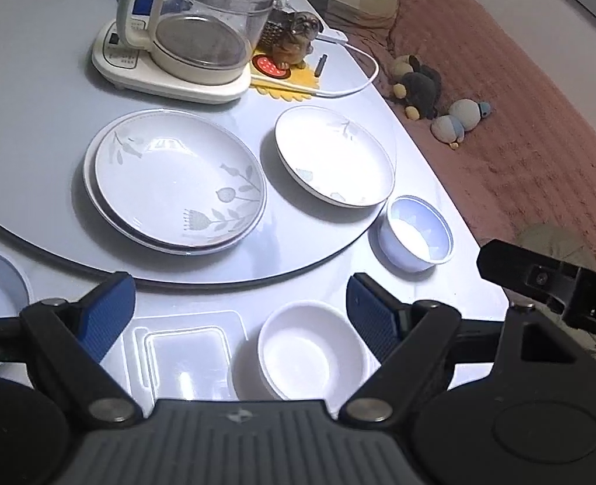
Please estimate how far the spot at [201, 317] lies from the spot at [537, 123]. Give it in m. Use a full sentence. A string stretched from the spot at [201, 317] to the spot at [537, 123] would measure 1.536 metres.
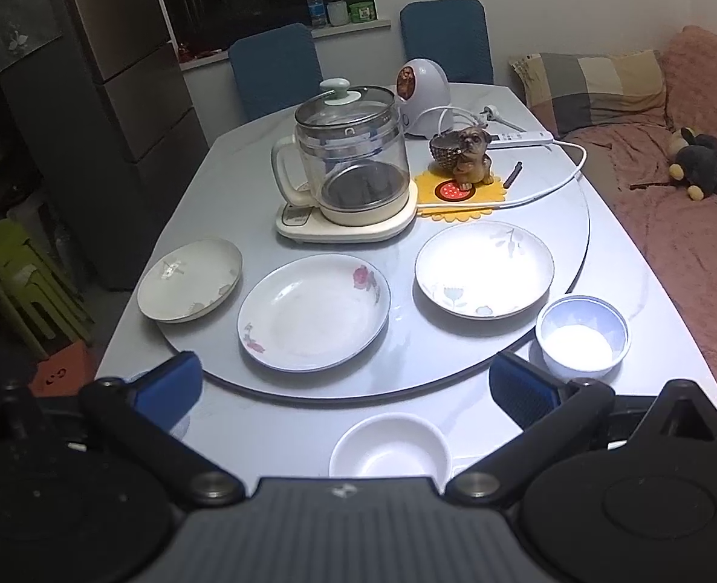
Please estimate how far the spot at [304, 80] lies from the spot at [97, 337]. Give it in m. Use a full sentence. A string stretched from the spot at [304, 80] to the spot at [97, 337] would measure 1.453 metres.
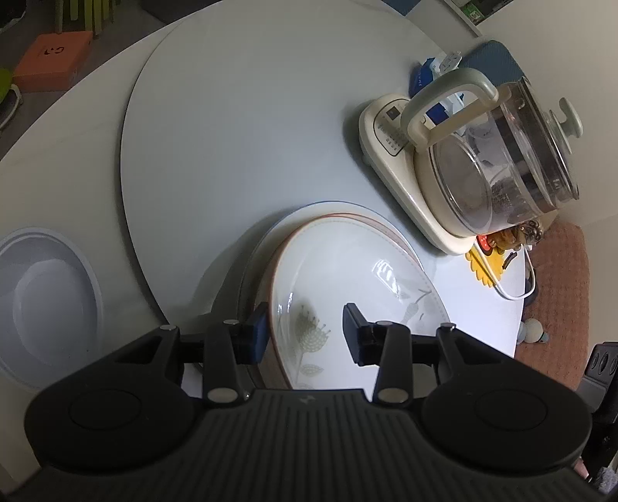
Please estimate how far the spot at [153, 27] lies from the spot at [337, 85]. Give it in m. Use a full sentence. A string stretched from the spot at [153, 27] to the spot at [337, 85] would measure 1.431 metres.
